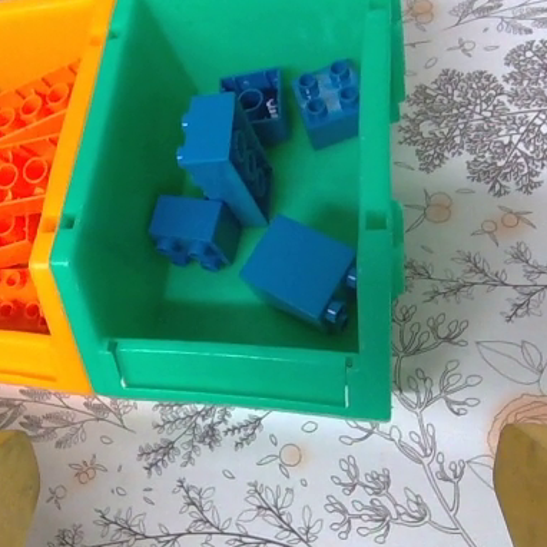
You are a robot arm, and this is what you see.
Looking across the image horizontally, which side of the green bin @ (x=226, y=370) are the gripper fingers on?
right
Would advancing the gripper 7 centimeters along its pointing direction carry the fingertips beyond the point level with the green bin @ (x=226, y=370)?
no
